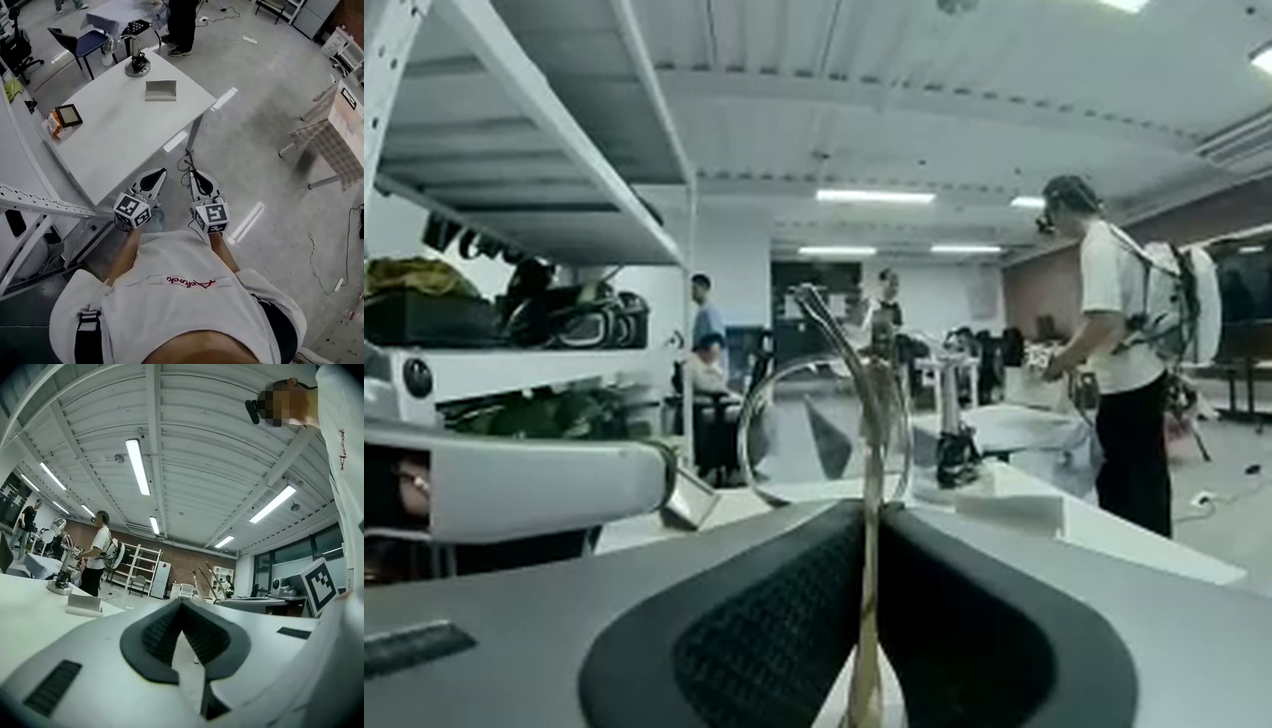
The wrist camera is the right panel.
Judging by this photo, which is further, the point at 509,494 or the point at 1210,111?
the point at 1210,111

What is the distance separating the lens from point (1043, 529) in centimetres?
54.4

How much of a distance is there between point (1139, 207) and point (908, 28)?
392.0 centimetres

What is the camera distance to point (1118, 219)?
4.546 m

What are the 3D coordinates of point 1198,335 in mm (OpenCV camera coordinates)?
(1269, -43, 1208)

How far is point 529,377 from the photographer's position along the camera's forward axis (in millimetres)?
639

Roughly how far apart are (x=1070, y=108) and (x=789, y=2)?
2.427m

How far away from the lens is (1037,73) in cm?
246.4

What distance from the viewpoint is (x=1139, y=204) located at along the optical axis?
13.987ft

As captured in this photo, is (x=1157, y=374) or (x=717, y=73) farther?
(x=717, y=73)

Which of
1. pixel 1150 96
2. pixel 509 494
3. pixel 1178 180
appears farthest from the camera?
pixel 1178 180

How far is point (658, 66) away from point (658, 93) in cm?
176.1

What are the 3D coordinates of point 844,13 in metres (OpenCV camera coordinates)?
(0.090, -1.933, 2.030)

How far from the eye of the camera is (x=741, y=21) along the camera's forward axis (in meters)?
2.123

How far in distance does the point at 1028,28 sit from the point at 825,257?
3.186m

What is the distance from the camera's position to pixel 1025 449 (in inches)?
62.23

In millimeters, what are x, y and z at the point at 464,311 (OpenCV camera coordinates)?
(-797, -84, 899)

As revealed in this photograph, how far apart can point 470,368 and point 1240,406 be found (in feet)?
17.118

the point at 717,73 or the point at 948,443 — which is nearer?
the point at 948,443

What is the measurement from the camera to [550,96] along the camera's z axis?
1.995 ft

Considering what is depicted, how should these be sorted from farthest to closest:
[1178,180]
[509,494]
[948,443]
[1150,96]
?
[1178,180] > [1150,96] > [948,443] > [509,494]

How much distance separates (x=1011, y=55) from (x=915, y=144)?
1431 millimetres

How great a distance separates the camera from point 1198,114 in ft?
8.751
